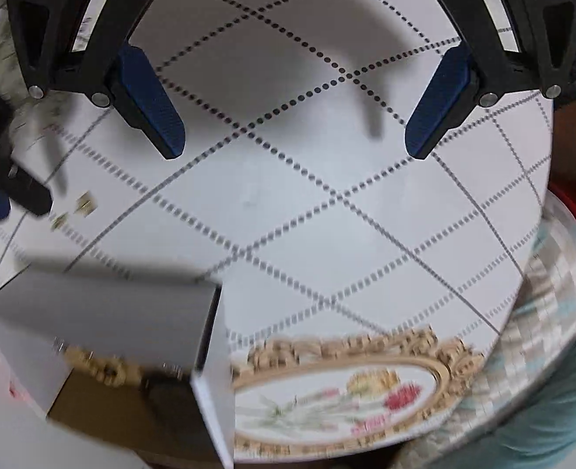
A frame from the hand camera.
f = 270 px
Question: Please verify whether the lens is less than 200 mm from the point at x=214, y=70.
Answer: yep

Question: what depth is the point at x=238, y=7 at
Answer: The point at x=238, y=7 sits about 105 mm away.

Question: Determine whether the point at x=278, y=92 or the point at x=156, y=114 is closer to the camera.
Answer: The point at x=156, y=114, by the look of it.

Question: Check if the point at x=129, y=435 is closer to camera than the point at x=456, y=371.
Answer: yep

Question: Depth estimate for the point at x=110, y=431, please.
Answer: 136 mm, roughly.

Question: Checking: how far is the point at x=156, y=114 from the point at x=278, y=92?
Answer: Just about 66 mm.

